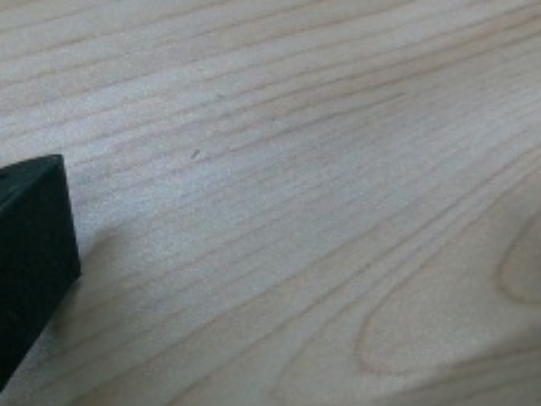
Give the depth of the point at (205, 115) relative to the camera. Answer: 10.9 cm
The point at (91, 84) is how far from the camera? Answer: 11.2 cm
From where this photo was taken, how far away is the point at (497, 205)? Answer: 10.0 cm
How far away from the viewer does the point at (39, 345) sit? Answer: 9.3 cm
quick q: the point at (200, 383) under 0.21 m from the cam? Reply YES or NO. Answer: YES
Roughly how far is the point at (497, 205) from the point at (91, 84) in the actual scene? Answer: 8.8 cm
